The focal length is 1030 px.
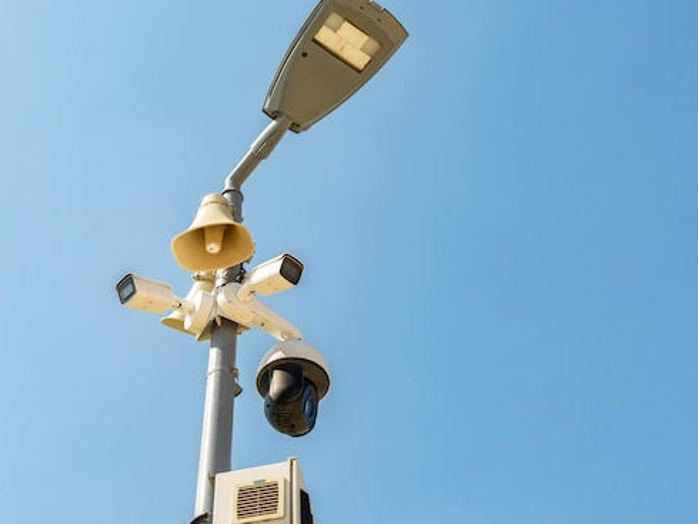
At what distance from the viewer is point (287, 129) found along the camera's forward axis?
5698 millimetres

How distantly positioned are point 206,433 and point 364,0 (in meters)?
2.42

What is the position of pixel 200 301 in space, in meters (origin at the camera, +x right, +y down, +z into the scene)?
(-0.72, 0.19, 5.00)

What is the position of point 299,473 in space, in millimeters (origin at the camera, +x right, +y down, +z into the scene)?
(-212, 896, 4392)

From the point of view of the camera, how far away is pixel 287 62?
5.68 metres

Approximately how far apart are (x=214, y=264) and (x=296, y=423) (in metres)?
0.87

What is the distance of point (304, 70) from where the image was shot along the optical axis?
5.67 m

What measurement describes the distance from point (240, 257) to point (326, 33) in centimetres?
137

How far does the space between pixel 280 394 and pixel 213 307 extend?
0.56m

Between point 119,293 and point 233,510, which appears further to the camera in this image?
point 119,293

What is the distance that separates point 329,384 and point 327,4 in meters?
1.99

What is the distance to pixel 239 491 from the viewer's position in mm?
4292

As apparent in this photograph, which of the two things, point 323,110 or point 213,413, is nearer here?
point 213,413

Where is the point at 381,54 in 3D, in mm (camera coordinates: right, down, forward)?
(181, -1141, 5680)

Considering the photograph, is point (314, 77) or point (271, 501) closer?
point (271, 501)

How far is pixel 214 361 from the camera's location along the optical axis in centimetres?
487

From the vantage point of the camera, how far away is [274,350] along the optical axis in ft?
16.3

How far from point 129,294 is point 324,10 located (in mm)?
1826

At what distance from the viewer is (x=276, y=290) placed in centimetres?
499

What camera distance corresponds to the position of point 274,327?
5.08 m

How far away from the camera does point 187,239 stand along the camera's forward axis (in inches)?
201
